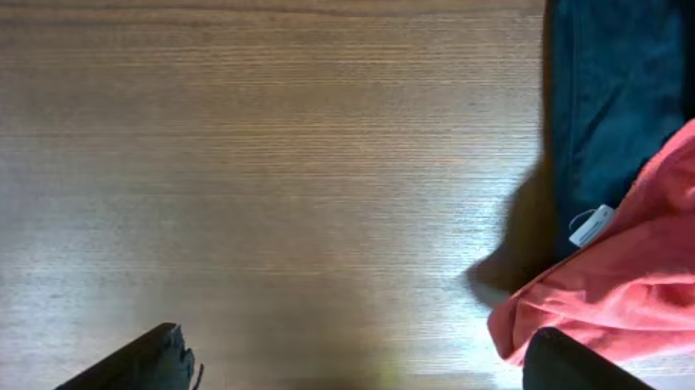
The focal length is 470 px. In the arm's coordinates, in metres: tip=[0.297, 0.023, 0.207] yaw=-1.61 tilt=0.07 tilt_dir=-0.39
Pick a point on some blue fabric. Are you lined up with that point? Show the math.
Blue fabric: at (625, 89)
Where the gripper would land: (349, 114)
Offset right in the picture ≈ 0.158 m
Offset up in the picture ≈ 0.021 m
Picture right, in the arm's axes = (cos(yaw), sin(yaw)) = (cos(-1.61), sin(-1.61)) = (-0.039, -0.999)
Picture up, in the arm's axes = (-sin(yaw), cos(yaw)) = (0.999, -0.039)
Move = offset right * picture right + offset up * picture up = 0.158 * (-0.039, -0.999) + 0.021 * (0.999, -0.039) = (0.015, -0.159) m
Goal = tip + move = (0.297, 0.023) + (0.015, -0.159) = (0.312, -0.136) m
Distance to move = sqrt(0.015^2 + (-0.159)^2) = 0.160 m
Lined up (within 0.02 m)? 0.160 >= 0.02, so no
